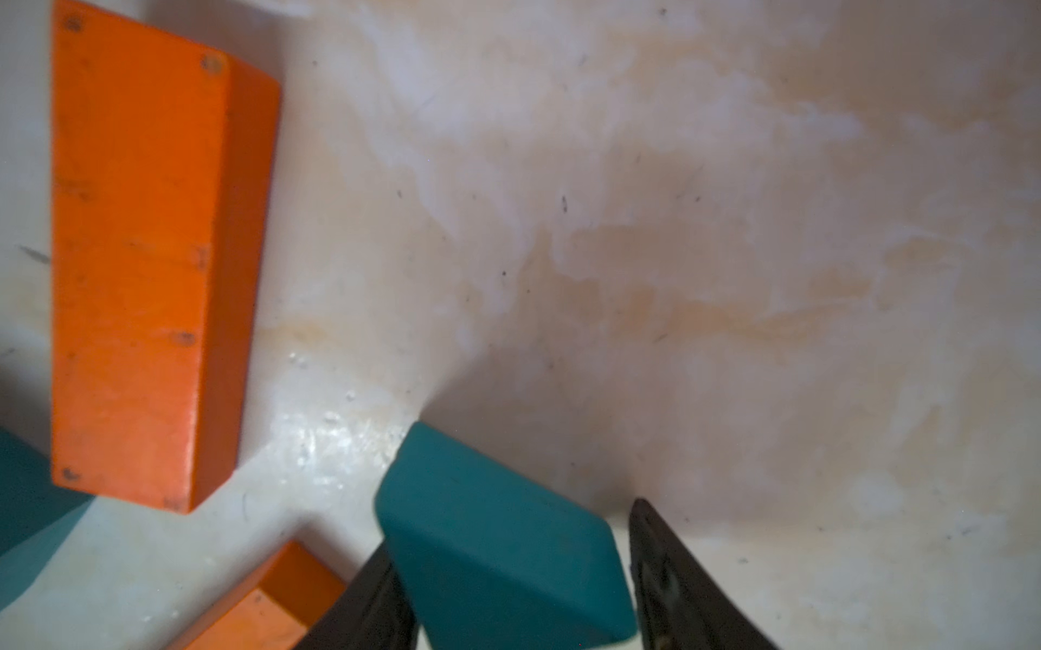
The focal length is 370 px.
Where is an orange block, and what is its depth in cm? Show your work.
Pixel: (164, 116)
Endpoints: (165, 33), (165, 508)
Size in pixels = 508 - 33 = 475 px
Actual size ≈ 9.0 cm
Depth = focal length × actual size / size in pixels = 370 × 9.0 / 475 = 7.0 cm
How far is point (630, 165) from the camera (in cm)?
8.2
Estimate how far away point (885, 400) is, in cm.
9.7
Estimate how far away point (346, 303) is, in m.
0.09
